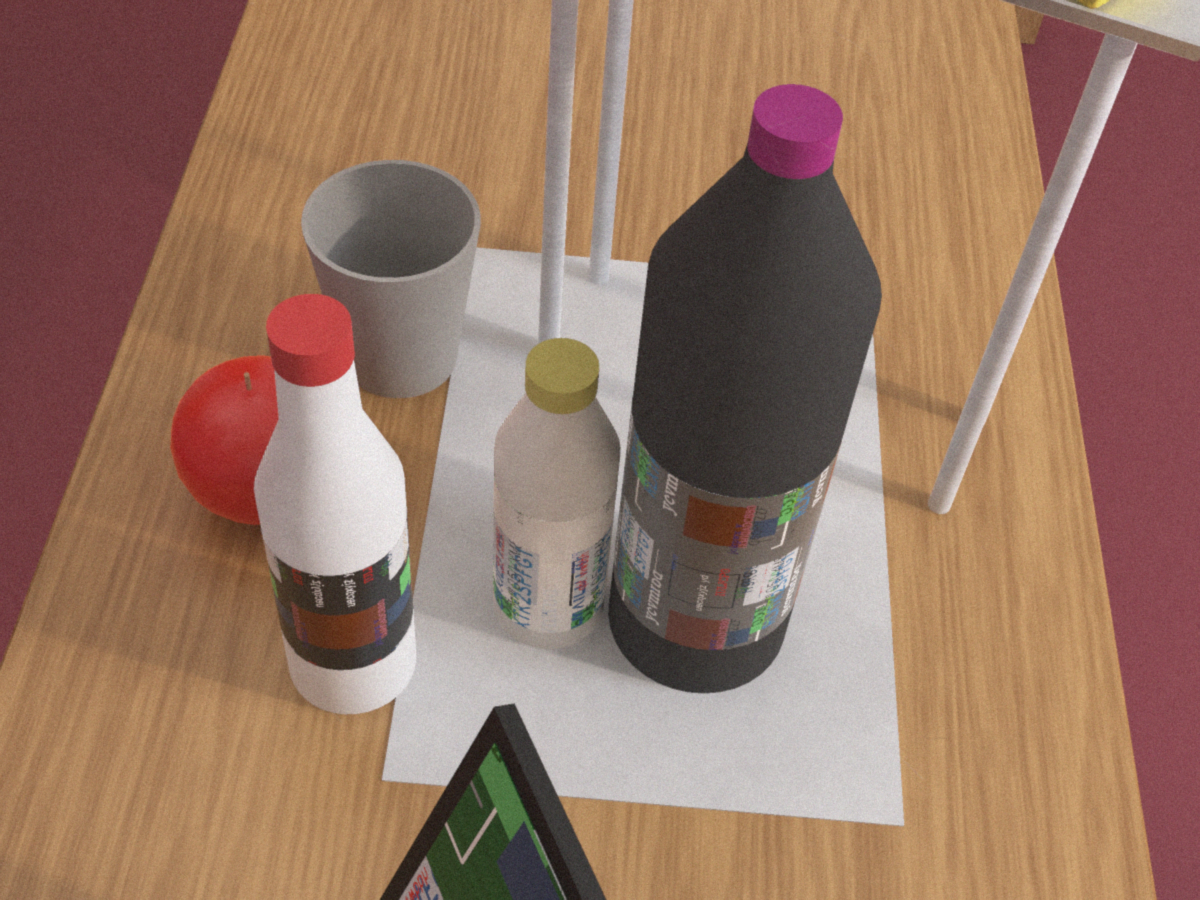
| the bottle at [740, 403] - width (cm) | 8.4 |
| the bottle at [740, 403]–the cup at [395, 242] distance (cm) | 32.7 |
